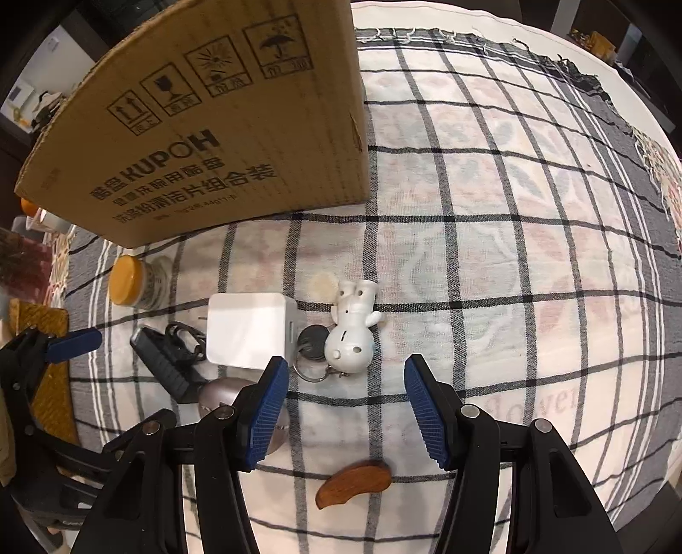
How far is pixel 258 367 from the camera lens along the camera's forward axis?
0.452 feet

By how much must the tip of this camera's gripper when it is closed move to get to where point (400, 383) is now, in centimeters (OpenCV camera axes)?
(3.1, 1.7, 1.8)

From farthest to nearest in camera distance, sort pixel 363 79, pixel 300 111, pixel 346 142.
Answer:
pixel 363 79 → pixel 346 142 → pixel 300 111

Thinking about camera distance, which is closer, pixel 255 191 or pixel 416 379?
pixel 416 379

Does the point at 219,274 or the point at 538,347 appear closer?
the point at 538,347

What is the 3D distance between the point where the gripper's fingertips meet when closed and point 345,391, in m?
0.031

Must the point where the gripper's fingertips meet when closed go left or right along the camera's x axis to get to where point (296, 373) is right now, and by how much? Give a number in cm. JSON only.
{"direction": "left", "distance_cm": 3.1}

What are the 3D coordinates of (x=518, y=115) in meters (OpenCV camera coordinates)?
(0.167, -0.171, 0.167)

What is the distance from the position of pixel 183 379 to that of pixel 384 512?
0.530ft

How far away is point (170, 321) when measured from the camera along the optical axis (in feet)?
0.576

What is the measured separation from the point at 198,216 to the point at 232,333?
0.279ft

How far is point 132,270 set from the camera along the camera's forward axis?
0.146 m

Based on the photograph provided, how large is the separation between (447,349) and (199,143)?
0.169 metres

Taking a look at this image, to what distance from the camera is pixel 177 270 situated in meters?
0.182

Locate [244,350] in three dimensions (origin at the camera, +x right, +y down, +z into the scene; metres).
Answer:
(-0.057, 0.032, 0.140)

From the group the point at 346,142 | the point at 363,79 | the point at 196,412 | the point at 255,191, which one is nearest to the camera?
the point at 346,142

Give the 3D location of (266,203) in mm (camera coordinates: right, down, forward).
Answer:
(-49, -57, 152)

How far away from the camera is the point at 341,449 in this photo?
0.474ft

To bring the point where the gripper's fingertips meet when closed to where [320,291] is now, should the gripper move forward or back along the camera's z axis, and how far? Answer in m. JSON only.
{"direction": "forward", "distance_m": 0.033}

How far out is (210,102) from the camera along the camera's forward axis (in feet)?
0.220

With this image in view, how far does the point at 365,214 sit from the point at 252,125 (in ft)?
0.322

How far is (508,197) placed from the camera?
0.512ft

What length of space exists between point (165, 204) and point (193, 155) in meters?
0.058

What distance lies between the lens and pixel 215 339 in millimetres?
144

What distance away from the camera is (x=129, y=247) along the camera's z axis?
184 mm

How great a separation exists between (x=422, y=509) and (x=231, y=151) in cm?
23.7
